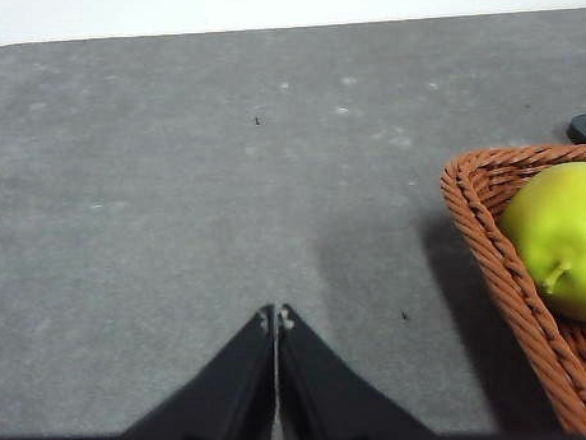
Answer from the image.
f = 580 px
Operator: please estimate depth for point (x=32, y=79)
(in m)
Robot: ~0.611 meters
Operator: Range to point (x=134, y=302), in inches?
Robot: ~12.5 inches
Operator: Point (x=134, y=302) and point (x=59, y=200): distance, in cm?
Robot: ~13.3 centimeters
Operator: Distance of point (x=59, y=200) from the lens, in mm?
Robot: ~406 millimeters
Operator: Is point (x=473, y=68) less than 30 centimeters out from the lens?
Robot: No
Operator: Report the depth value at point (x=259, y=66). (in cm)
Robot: ~61.9 centimeters
